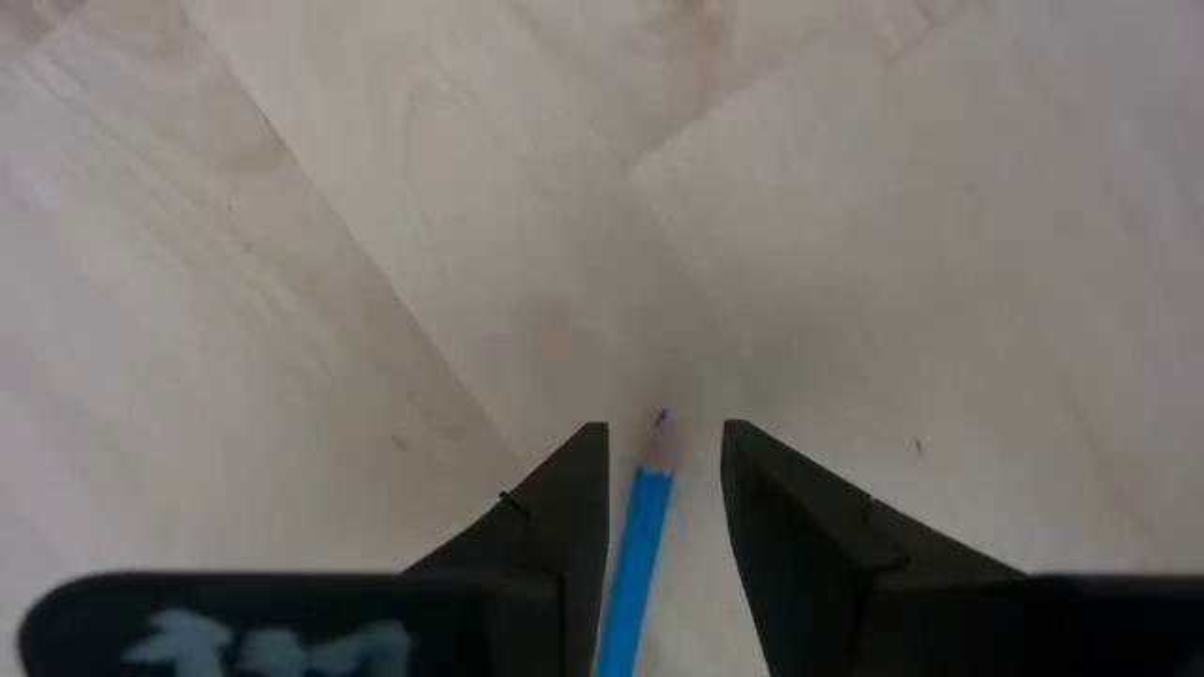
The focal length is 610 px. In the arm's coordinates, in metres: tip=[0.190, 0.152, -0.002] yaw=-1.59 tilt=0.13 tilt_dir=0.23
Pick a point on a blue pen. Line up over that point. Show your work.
Blue pen: at (636, 563)
Going straight down, the gripper lands at: (660, 423)
Gap right in the image ≈ -0.004 m
Gap up in the image ≈ -0.028 m
Image right, in the arm's axes = (cos(yaw), sin(yaw)) = (cos(-1.59), sin(-1.59)) = (-0.019, -1.000)
Image up, in the arm's axes = (-sin(yaw), cos(yaw)) = (1.000, -0.019)
Move = gap right * image right + gap up * image up = -0.004 * (-0.019, -1.000) + (-0.028) * (1.000, -0.019) = (-0.028, 0.005) m
New position = tip + move = (0.190, 0.152) + (-0.028, 0.005) = (0.162, 0.157) m
Length of the move = sqrt((-0.028)^2 + 0.005^2) = 0.028 m
Lined up before the move (within 0.02 m)? 0.028 >= 0.02, so no
